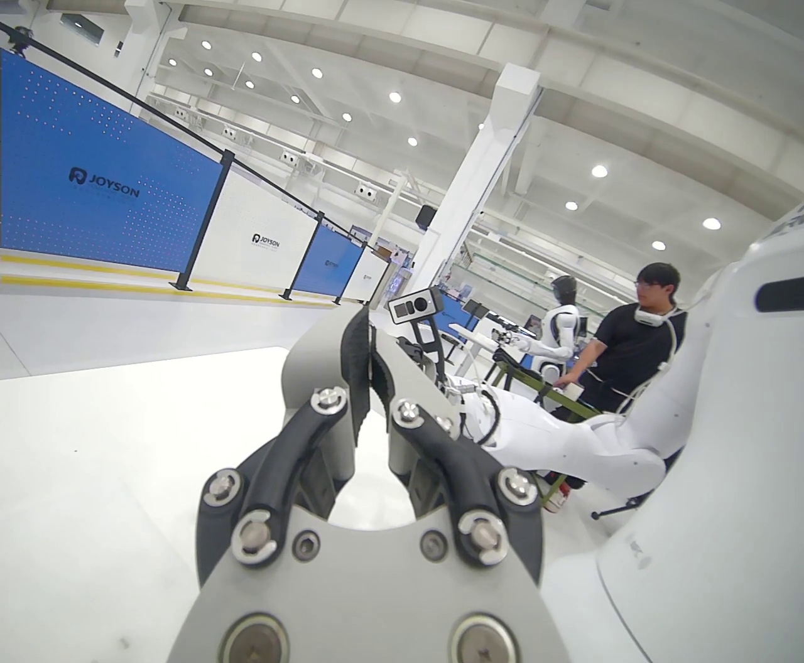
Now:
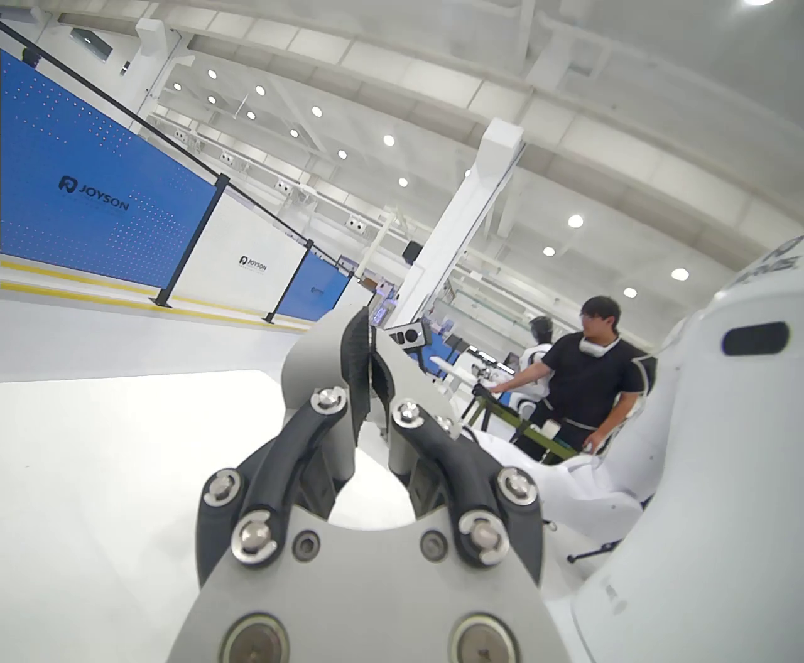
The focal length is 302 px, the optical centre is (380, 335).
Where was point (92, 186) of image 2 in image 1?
[102, 175]
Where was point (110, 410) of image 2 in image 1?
[147, 393]
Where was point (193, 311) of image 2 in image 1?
[212, 292]
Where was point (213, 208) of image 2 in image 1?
[221, 187]
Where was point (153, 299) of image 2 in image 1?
[173, 283]
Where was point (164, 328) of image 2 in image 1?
[185, 311]
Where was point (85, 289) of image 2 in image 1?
[108, 278]
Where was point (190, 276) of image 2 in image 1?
[206, 258]
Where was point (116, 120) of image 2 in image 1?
[116, 105]
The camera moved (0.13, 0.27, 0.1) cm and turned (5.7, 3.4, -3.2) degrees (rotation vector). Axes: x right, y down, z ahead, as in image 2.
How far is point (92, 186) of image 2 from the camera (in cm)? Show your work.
Same point in image 1: (102, 175)
Lens distortion: too large to triangulate
Depth: about 159.1 cm
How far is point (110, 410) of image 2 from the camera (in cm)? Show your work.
Same point in image 1: (147, 393)
Lens distortion: too large to triangulate
Depth: about 42.9 cm
